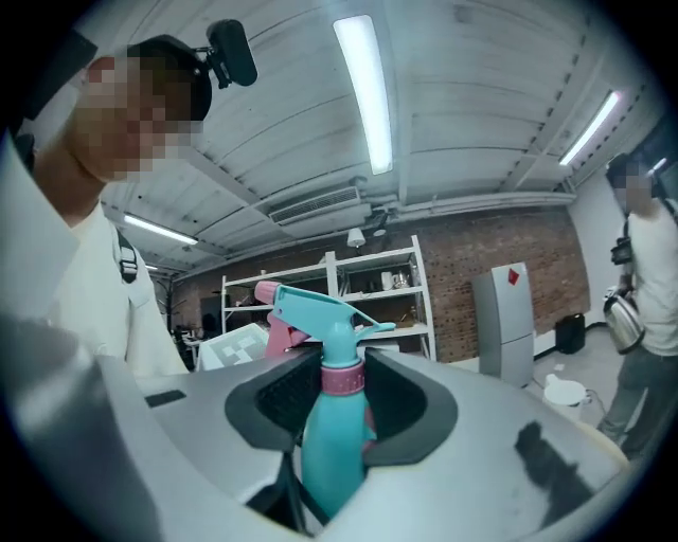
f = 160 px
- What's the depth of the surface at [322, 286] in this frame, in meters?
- Approx. 2.595 meters.
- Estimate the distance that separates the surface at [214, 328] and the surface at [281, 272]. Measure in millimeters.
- Approx. 2299 millimeters.
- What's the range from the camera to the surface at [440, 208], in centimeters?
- Approx. 205.8 centimeters.
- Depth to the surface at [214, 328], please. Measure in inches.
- Approx. 108.0 inches.
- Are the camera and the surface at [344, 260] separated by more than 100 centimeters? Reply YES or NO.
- YES.
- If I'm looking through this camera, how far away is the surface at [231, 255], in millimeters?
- Approx. 3424 millimeters.
